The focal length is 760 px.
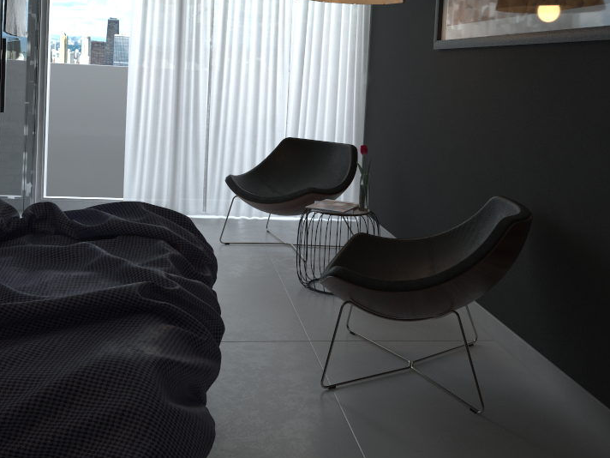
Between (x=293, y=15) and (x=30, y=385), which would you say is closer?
(x=30, y=385)

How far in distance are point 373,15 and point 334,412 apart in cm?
377

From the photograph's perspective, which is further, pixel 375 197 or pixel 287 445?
pixel 375 197

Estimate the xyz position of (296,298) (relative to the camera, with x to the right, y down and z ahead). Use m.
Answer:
(-0.04, 0.35, 3.99)

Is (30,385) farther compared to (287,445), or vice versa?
(287,445)

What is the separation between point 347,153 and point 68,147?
85.8 inches

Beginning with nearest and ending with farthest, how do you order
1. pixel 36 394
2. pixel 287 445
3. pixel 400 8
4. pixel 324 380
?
pixel 36 394 < pixel 287 445 < pixel 324 380 < pixel 400 8

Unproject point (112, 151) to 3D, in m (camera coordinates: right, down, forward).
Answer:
(-1.48, -0.59, 5.80)

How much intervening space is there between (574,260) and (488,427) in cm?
68

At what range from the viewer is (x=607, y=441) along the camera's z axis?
8.70 feet

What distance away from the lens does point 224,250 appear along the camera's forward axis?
4.92m

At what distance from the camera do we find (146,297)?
2.04 m

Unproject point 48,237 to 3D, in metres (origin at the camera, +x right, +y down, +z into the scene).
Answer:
(-0.89, 0.03, 2.66)

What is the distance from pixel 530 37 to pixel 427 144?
4.71 feet

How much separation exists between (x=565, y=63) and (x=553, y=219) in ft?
2.00

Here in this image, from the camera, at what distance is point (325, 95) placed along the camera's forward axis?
5.84 m

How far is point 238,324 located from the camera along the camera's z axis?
11.7ft

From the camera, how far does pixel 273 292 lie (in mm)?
4086

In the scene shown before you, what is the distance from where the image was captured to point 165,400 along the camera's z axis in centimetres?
170

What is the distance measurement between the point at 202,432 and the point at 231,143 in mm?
4184

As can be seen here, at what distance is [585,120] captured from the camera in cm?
274

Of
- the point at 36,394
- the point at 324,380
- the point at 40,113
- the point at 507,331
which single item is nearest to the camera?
the point at 36,394

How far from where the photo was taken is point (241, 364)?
310cm
